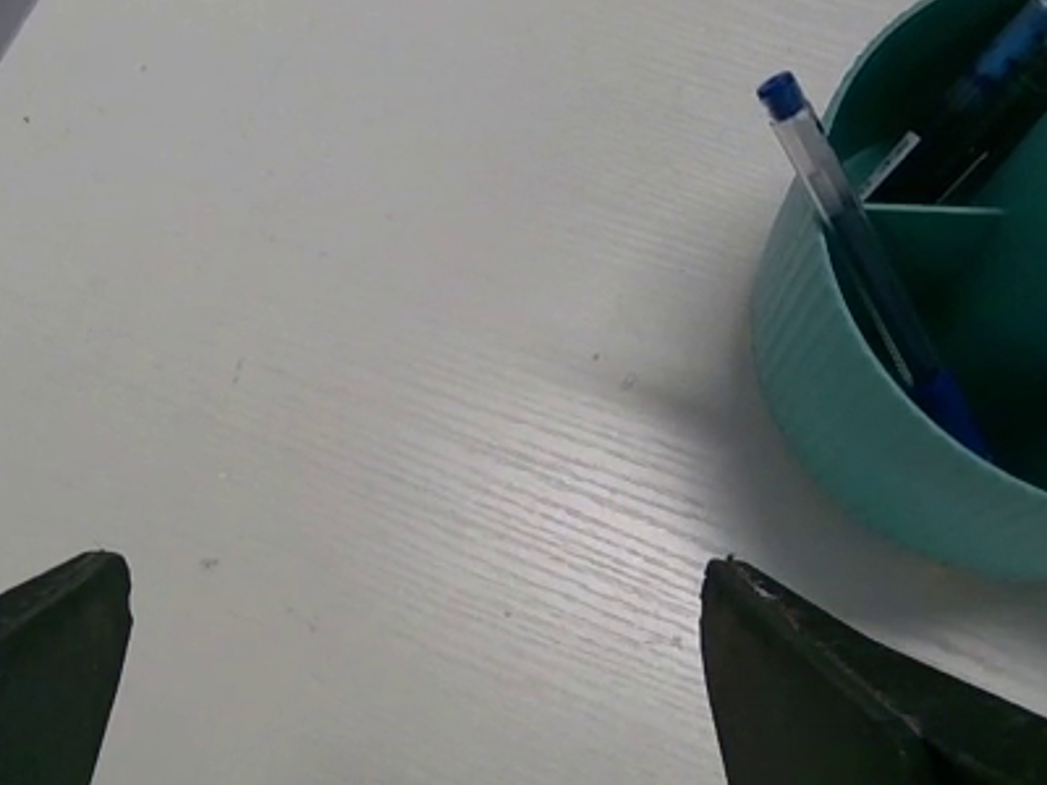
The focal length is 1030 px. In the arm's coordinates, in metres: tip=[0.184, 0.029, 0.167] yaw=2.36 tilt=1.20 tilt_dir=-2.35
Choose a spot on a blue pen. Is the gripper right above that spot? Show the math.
Blue pen: at (846, 228)
Going straight down, the gripper lands at: (437, 687)
Gap right in the picture ≈ 0.094 m
Gap up in the picture ≈ 0.092 m
Picture right, in the arm's axes = (cos(yaw), sin(yaw)) = (cos(2.36), sin(2.36)) = (-0.710, 0.704)
Picture up, in the arm's axes = (-sin(yaw), cos(yaw)) = (-0.704, -0.710)
Move = gap right · picture right + gap up · picture up = 0.094 · (-0.710, 0.704) + 0.092 · (-0.704, -0.710) = (-0.132, 0.001) m
New position = tip + move = (0.184, 0.029) + (-0.132, 0.001) = (0.052, 0.030) m
Distance to move = √((-0.132)² + 0.001²) = 0.132 m
Lined up (within 0.02 m)? 0.132 ≥ 0.02, so no
